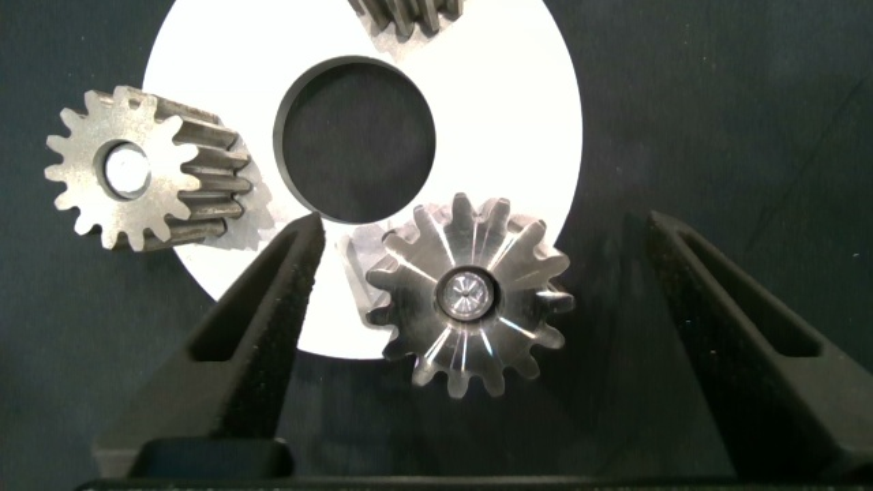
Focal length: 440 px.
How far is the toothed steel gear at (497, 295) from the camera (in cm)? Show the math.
Actual size ≈ 4.4 cm
Opposite edges: (390, 295), (569, 295)
Size in the image = 569 - 390 = 179 px
Distance from the camera = focal length × actual size / size in the image = 440 × 4.4 / 179 = 10.8 cm
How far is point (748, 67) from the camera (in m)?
0.13
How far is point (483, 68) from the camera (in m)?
0.13
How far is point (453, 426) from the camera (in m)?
0.15
